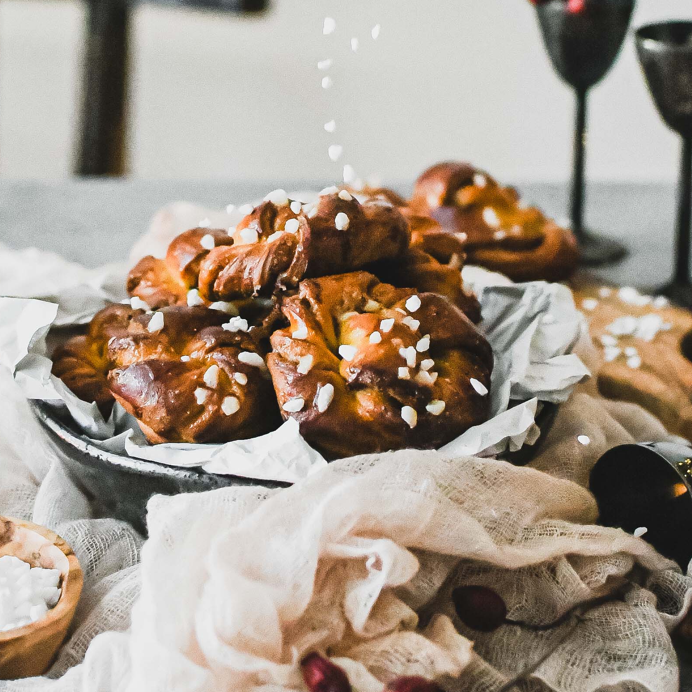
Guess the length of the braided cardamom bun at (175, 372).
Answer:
About 8.5 centimeters
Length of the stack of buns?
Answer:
About 21.1 centimeters
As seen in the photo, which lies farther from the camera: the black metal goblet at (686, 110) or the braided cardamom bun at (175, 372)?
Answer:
The black metal goblet
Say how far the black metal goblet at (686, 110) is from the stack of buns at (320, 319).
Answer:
About 35.0 centimeters
